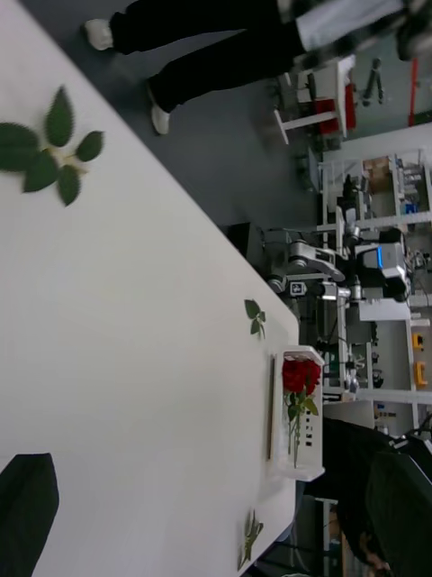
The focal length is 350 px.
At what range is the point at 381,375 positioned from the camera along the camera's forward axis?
563.5 centimetres

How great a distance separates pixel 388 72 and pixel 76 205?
21.925ft

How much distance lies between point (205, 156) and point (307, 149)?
12.698ft

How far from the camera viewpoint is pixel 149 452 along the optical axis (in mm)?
515

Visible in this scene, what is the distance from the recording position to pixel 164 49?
205.1cm

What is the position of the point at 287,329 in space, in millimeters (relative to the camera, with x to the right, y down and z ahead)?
(268, 149, 1290)

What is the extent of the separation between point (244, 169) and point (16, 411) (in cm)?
318.2

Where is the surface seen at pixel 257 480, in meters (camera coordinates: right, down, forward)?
(0.115, 0.502, 0.919)

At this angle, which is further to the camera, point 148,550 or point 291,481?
point 291,481

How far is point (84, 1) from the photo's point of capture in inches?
58.26

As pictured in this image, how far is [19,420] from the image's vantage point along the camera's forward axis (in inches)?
13.19

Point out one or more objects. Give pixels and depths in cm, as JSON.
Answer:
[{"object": "red flowers", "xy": [300, 374], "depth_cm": 102.2}]

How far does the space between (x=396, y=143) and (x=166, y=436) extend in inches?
288.47

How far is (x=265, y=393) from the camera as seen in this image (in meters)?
1.008

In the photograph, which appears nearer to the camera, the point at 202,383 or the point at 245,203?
the point at 202,383

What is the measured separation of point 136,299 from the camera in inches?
20.03

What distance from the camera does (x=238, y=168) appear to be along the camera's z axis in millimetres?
3090
